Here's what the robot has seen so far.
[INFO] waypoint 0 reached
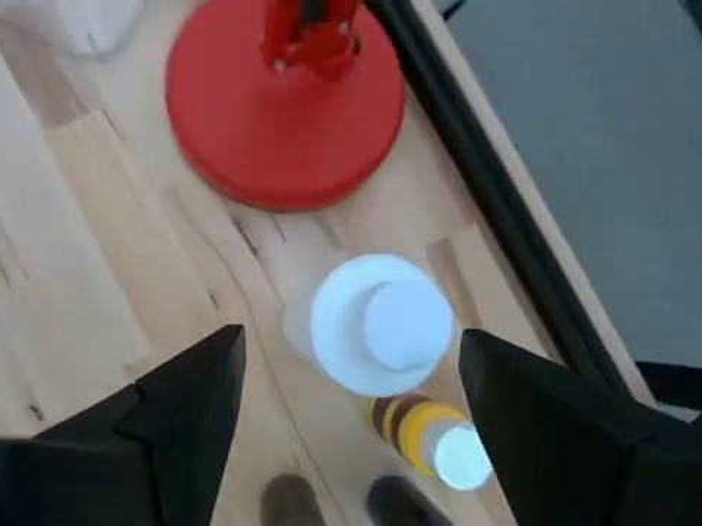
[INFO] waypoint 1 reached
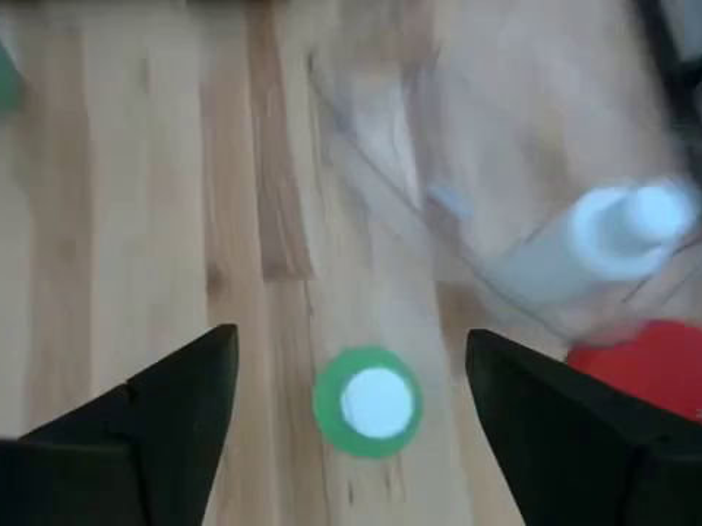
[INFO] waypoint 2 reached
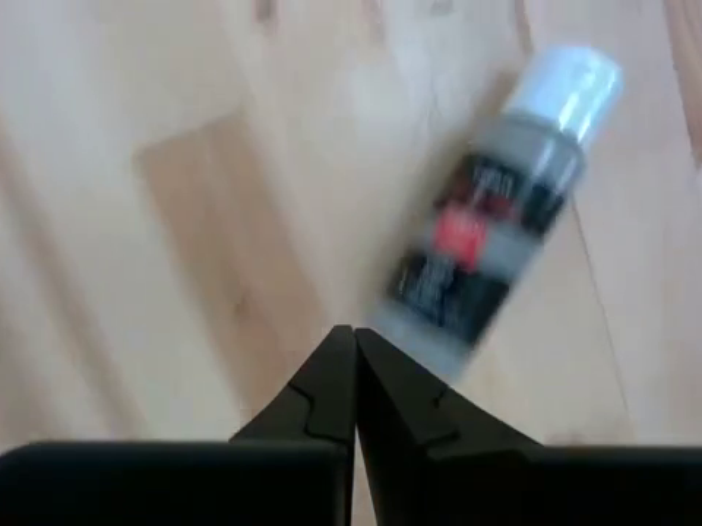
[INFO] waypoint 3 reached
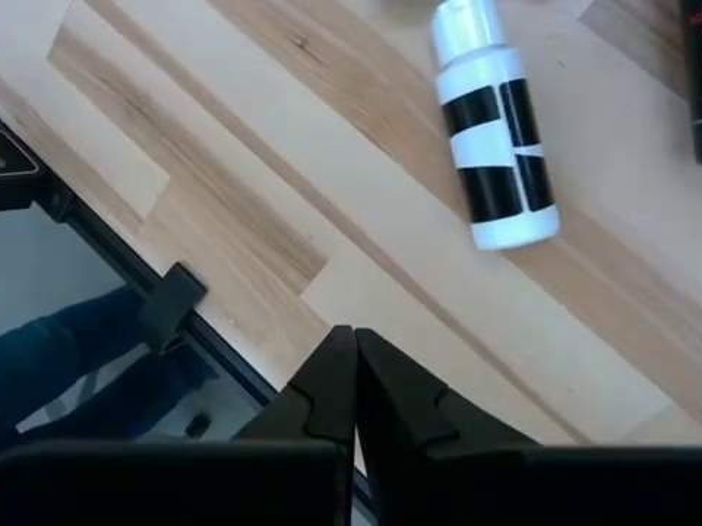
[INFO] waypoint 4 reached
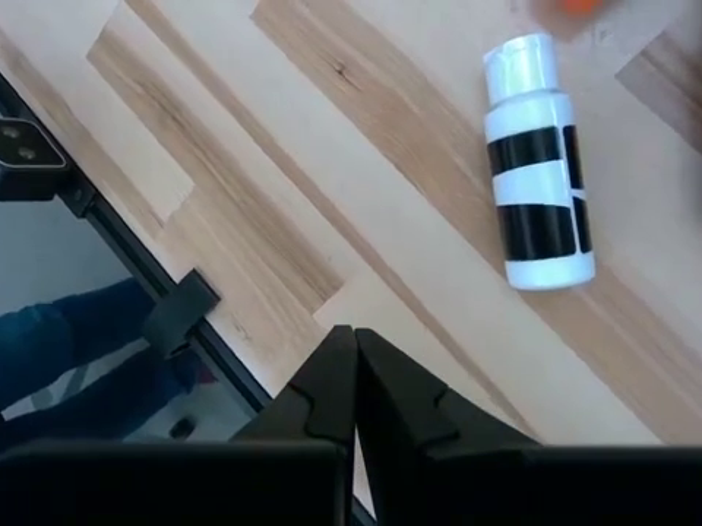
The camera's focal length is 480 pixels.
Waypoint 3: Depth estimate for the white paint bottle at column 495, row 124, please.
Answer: Approx. 0.185 m
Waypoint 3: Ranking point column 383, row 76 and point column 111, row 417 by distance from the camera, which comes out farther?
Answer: Point column 111, row 417
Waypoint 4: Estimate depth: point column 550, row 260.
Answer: Approx. 0.193 m
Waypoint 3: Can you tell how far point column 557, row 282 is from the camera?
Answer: Approx. 0.222 m
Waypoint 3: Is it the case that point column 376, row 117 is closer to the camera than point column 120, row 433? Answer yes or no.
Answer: Yes
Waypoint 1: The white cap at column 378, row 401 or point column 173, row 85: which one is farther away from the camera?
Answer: Point column 173, row 85
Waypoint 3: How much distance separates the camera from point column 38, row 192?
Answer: Approx. 0.282 m
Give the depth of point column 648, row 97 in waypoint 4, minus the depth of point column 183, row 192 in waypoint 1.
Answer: -0.171 m
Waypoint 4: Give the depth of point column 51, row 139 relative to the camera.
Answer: Approx. 0.289 m
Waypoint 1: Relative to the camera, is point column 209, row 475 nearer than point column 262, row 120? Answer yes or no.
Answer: Yes
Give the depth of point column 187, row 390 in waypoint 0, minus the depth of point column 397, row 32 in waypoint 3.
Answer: -0.149 m
